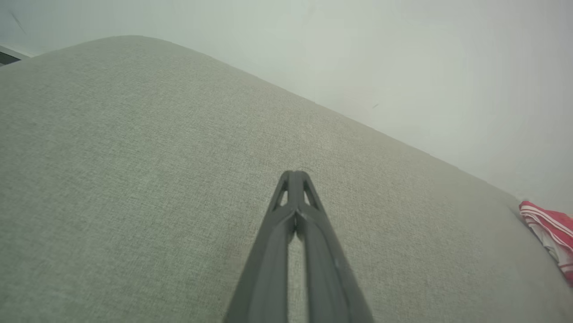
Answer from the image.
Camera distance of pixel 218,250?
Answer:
Approx. 16.1 cm.
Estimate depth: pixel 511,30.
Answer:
Approx. 48.2 cm.
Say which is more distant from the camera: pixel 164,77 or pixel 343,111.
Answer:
Pixel 343,111.
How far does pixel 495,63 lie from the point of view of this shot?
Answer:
Approx. 53.0 cm.
